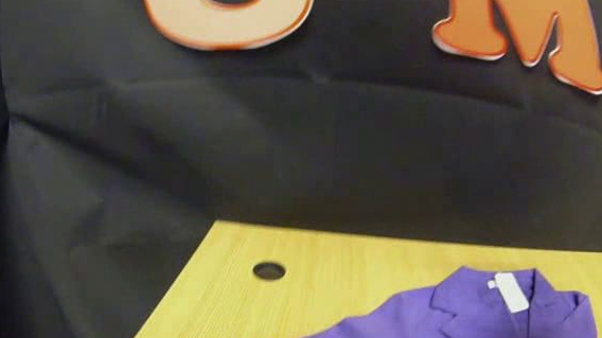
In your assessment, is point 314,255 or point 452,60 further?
point 314,255

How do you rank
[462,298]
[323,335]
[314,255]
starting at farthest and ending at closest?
[314,255] → [462,298] → [323,335]

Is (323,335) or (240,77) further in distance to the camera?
(240,77)

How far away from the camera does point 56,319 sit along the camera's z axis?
63.1 centimetres

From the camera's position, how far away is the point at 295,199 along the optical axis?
0.681 metres

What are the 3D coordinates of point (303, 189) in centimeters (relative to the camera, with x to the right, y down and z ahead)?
(0.6, 4.4, 66.4)

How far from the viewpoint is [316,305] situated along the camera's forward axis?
20.50 inches

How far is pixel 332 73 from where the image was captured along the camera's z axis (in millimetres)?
537

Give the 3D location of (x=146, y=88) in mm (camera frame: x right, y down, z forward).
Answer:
(-270, -177, 564)

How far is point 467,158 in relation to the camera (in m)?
0.582

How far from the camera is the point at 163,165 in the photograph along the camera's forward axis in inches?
25.66

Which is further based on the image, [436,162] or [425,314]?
[436,162]

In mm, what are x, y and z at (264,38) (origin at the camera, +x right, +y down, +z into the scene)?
(-43, -237, 510)

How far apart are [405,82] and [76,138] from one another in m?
0.644

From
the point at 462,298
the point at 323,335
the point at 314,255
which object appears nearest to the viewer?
the point at 323,335

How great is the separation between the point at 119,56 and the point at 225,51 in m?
0.203

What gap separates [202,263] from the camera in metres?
0.612

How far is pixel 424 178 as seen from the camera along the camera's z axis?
62.0 centimetres

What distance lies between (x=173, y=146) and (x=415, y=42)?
0.495 m

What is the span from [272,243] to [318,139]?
0.880 ft

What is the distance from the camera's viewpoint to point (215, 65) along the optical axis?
54.5 centimetres

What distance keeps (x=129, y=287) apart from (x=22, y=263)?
11.11 inches

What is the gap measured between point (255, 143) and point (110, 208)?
385mm
